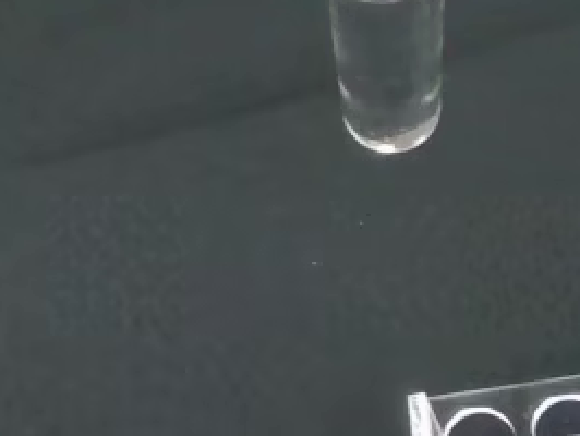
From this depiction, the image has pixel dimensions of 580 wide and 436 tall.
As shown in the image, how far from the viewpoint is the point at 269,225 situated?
1.704 feet

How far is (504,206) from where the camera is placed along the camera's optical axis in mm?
495

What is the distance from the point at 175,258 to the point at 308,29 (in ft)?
0.401

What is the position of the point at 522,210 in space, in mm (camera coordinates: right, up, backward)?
(84, 3, -492)

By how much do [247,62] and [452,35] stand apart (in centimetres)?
8.8

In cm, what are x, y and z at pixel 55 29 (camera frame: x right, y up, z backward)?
(-11.1, 9.0, -62.2)

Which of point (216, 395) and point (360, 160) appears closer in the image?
point (216, 395)

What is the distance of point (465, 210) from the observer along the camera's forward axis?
49.9 centimetres

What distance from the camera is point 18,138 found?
58.7cm

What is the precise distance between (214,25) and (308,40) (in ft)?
0.157

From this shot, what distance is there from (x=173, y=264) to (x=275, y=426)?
0.086 meters

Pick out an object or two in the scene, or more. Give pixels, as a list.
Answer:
- tube (387, 9)

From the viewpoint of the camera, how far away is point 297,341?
48.7 centimetres

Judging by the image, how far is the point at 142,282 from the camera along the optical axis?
52.1 centimetres

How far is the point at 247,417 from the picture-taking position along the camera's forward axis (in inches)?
18.67

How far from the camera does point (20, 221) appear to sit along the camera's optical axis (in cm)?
55.8

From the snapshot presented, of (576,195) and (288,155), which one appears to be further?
(288,155)
